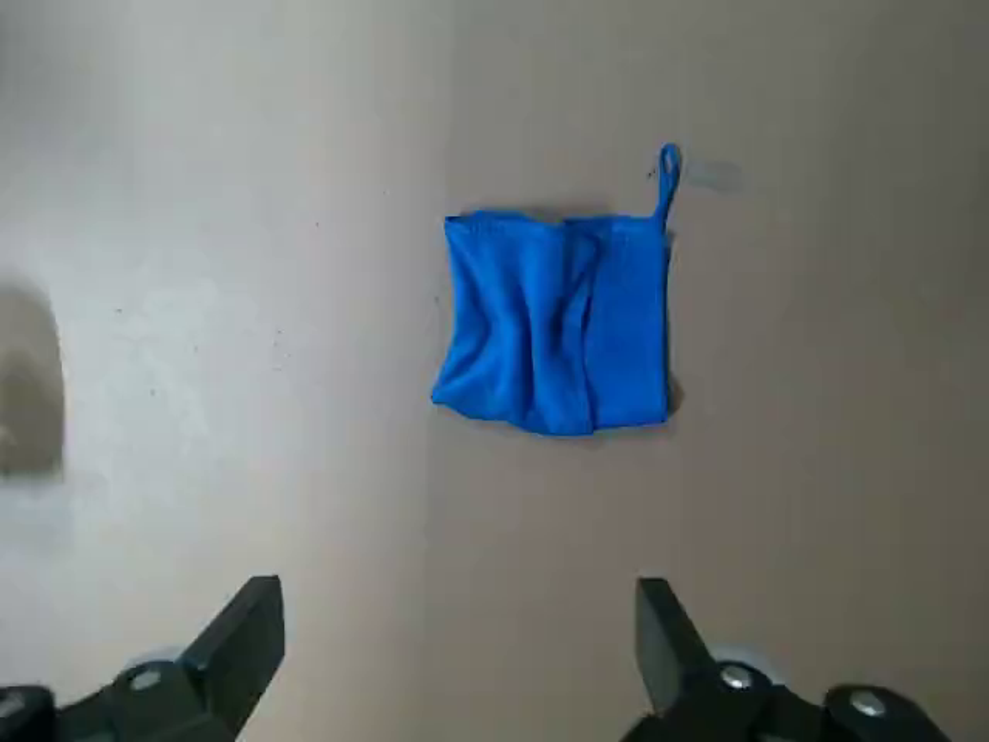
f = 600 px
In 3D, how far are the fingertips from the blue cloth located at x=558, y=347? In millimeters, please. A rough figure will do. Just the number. 265
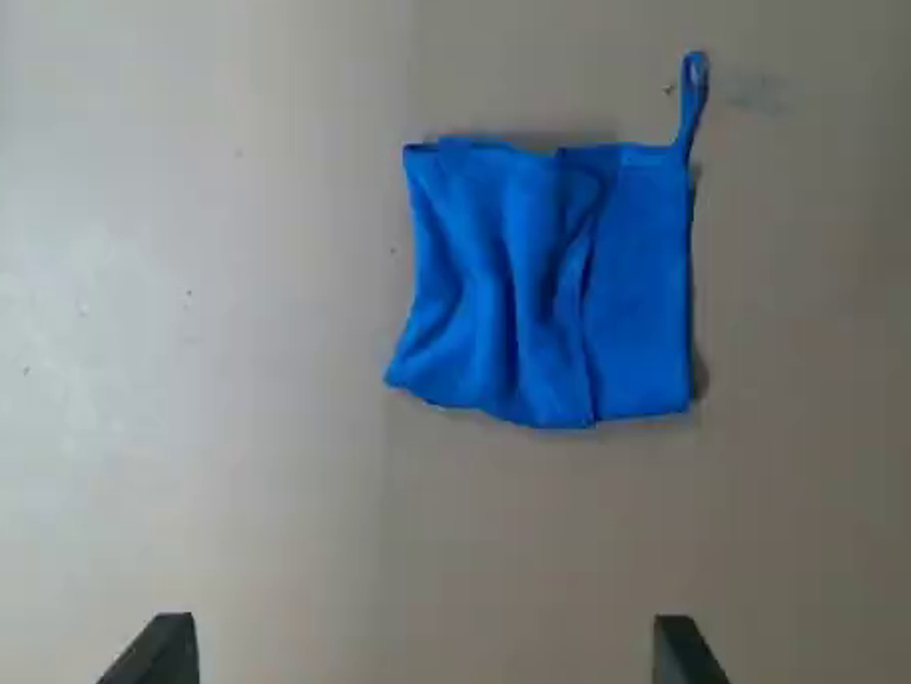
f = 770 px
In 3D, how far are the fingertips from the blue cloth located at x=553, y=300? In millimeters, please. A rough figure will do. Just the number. 265
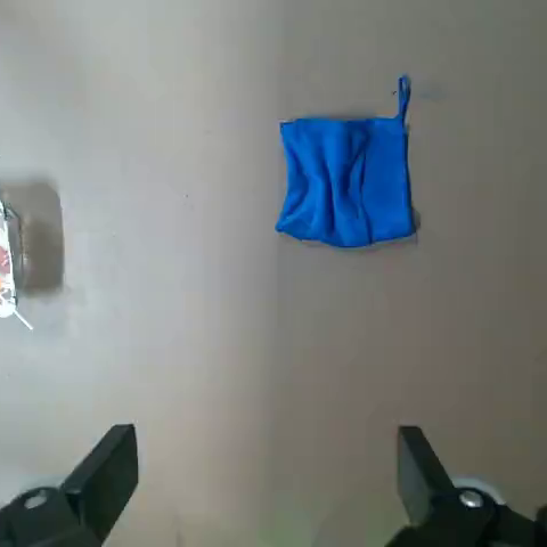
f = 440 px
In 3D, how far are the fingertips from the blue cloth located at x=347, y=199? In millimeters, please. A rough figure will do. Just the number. 403
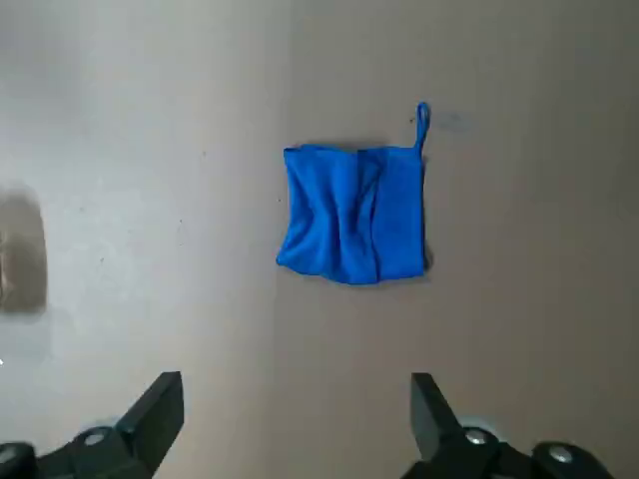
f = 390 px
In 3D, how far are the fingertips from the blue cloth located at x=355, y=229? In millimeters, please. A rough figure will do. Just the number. 276
